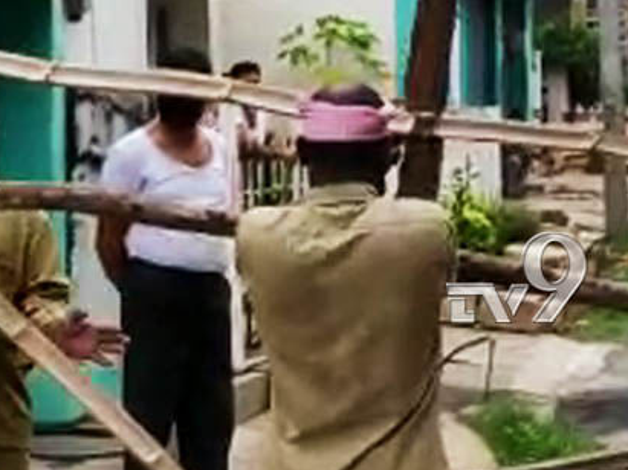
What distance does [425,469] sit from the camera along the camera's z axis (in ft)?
12.5

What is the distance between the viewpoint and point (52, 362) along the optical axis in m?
4.20

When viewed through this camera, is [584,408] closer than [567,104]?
Yes

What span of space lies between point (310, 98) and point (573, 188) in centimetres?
2731

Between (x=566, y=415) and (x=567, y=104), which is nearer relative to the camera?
(x=566, y=415)

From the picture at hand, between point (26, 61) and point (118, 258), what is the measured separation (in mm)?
2706

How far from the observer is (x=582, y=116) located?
32.1 m

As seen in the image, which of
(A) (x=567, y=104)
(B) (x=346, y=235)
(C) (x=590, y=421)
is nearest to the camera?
(B) (x=346, y=235)

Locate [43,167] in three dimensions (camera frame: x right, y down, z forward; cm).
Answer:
(-136, -34, 1047)

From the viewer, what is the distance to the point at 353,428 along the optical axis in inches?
148

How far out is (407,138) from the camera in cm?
386

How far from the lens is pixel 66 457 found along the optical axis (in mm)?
9557

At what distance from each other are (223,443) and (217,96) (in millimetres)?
3239

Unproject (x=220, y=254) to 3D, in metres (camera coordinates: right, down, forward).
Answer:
(-0.32, 0.07, 7.05)

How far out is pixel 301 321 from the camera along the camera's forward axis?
12.3 ft

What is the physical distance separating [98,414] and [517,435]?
6.14m

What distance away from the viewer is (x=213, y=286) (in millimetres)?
6986

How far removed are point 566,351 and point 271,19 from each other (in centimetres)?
504

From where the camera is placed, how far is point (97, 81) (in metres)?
4.03

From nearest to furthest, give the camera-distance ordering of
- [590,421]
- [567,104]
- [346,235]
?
[346,235], [590,421], [567,104]

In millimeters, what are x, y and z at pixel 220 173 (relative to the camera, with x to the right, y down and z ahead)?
(-310, -206, 6896)

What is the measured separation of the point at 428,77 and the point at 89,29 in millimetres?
7924
